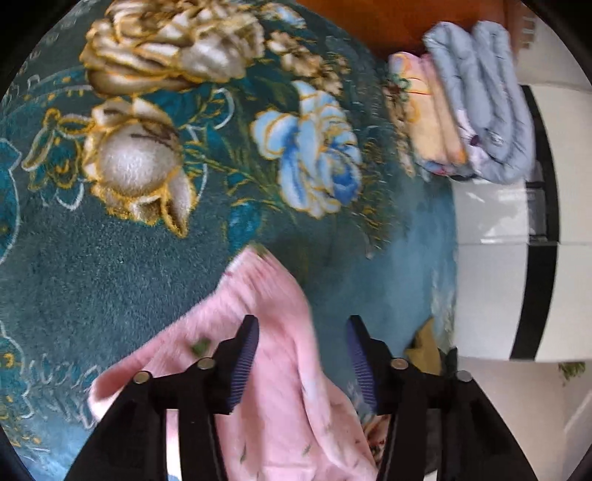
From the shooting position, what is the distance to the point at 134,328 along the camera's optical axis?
12.7 centimetres

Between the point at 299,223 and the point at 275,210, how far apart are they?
34 millimetres

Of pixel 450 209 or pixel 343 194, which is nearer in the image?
pixel 343 194

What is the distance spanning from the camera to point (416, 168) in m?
0.568

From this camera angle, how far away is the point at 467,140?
15.56 inches

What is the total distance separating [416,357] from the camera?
0.477m

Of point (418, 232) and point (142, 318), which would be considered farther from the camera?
point (418, 232)

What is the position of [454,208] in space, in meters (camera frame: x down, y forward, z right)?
(-0.291, 1.041, 0.871)

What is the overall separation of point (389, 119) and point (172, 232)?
541 mm

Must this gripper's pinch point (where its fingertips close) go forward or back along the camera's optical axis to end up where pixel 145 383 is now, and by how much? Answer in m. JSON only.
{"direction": "back", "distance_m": 0.072}

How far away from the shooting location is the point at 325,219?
0.278 metres

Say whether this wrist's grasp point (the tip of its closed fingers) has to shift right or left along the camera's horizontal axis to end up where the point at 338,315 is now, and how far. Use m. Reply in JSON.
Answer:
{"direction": "right", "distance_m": 0.053}

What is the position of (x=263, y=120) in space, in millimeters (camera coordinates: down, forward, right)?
(-149, 208, -38)

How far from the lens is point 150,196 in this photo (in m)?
0.138

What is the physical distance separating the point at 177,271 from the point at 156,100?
14.8 centimetres

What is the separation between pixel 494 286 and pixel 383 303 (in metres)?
1.490

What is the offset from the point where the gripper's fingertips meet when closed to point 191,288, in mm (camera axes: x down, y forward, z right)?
(-13, 32, -84)

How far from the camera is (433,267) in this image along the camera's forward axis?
0.675 metres

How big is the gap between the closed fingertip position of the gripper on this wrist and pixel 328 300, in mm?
156

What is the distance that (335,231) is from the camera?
11.45 inches

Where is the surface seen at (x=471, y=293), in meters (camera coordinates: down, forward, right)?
(0.248, 1.332, 1.289)

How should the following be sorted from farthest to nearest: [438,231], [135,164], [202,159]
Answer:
[438,231], [202,159], [135,164]

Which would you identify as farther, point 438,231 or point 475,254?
point 475,254

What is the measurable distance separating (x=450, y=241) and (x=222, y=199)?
1089mm

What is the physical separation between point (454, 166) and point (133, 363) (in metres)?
0.904

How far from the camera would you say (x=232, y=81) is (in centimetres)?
17.4

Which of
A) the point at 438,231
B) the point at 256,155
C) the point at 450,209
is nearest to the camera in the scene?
the point at 256,155
